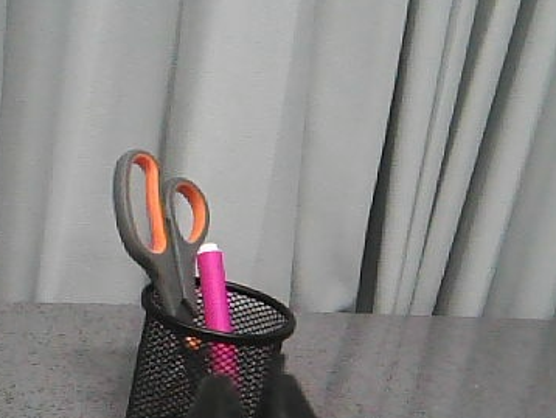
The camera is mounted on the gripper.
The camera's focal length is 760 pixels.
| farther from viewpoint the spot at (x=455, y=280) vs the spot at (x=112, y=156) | the spot at (x=455, y=280) |
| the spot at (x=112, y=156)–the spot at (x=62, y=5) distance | 122 mm |
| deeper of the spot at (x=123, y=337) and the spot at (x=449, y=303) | the spot at (x=449, y=303) |
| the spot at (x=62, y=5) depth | 591 mm |
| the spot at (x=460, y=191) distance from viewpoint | 803 mm |
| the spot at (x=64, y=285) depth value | 636 mm |
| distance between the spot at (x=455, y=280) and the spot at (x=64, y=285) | 427 mm |
